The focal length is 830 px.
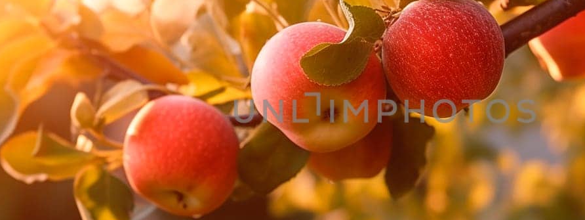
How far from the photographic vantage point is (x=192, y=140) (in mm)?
724

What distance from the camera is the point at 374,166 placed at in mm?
727

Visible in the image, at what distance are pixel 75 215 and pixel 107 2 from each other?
787 cm

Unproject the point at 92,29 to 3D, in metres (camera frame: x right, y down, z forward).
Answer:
(-0.20, -0.08, 0.84)

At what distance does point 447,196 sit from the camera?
97.0 inches

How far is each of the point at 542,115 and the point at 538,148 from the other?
1495mm

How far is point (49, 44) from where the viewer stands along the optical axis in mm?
880

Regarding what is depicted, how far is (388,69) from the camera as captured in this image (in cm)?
56

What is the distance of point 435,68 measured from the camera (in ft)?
1.77

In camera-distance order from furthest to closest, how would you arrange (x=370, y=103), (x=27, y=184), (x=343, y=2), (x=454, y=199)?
(x=27, y=184)
(x=454, y=199)
(x=370, y=103)
(x=343, y=2)

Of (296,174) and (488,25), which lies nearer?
(488,25)

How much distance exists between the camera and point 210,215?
8.12m

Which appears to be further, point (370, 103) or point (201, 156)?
point (201, 156)

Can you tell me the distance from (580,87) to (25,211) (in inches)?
260

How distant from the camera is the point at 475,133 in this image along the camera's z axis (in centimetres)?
245

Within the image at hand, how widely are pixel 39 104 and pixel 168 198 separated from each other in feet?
24.0

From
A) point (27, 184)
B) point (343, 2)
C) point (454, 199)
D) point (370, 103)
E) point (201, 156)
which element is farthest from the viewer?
point (27, 184)

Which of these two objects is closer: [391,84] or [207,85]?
[391,84]

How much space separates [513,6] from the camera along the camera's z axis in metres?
0.67

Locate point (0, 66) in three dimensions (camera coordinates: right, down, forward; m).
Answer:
(-0.29, -0.04, 0.87)

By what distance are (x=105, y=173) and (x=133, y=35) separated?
0.55 feet

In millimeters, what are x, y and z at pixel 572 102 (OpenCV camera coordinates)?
(1002, -28, 2879)

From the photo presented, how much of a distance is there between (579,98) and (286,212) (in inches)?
38.6
